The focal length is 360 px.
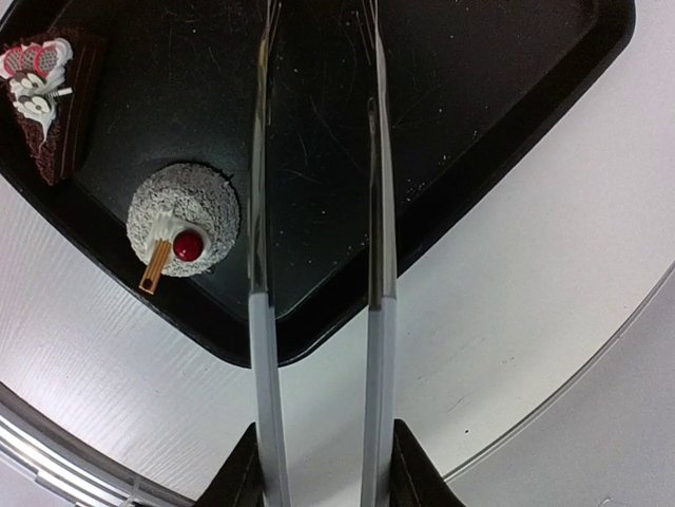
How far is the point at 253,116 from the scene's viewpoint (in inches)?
6.41

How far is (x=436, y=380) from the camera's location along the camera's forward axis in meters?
0.247

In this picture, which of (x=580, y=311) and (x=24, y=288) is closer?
(x=24, y=288)

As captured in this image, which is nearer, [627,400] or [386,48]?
[386,48]

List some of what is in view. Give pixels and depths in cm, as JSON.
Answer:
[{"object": "chocolate slice", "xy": [42, 90], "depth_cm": 10.7}, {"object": "white round cake", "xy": [181, 217], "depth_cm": 14.7}]

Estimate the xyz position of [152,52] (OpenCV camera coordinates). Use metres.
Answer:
(-0.086, -0.097, 0.142)

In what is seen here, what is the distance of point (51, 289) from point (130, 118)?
0.391 ft

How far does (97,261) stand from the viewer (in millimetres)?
154

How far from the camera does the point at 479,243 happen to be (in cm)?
20.8

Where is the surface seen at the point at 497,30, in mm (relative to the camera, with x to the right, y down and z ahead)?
(92, -123, 159)

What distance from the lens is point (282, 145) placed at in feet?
0.558

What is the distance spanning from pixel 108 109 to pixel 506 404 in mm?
360

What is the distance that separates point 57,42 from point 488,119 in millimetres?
215

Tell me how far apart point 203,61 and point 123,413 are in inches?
9.51

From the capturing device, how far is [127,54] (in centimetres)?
14.0

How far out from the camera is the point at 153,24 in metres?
0.136

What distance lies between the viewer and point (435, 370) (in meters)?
0.243

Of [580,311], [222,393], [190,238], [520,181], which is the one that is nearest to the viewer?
[190,238]
